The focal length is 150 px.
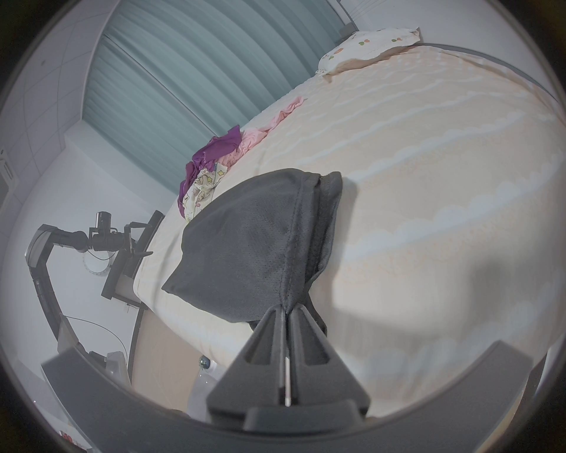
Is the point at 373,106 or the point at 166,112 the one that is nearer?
the point at 373,106

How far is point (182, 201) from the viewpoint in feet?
1.455

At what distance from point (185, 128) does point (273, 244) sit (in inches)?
85.10

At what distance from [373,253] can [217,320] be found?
0.172m

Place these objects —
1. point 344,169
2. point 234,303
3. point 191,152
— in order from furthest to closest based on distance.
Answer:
1. point 191,152
2. point 344,169
3. point 234,303

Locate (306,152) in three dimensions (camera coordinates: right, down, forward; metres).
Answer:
(0.038, -0.116, 0.224)

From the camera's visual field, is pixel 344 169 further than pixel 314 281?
Yes

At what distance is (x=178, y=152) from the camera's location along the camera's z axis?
176.1 cm

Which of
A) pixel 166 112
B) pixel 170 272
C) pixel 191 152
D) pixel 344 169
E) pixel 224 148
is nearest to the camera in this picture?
pixel 344 169

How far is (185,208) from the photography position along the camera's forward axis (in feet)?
1.444

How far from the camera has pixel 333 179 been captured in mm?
127

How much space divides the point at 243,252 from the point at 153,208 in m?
2.977

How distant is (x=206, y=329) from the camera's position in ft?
0.505

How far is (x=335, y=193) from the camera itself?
12.4cm

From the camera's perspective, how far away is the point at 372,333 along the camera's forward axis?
0.069 m

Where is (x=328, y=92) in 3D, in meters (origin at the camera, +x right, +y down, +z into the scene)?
(0.132, -0.385, 0.340)

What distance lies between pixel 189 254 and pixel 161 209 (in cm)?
284.1

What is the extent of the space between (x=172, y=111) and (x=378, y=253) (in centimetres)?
225.6

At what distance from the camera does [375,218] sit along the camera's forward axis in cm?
10.5

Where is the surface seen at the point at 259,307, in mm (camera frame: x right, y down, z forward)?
(-18, 63, 112)

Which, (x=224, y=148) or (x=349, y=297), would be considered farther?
(x=224, y=148)

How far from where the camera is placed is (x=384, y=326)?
0.067m

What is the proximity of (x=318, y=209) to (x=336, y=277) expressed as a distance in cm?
5.4
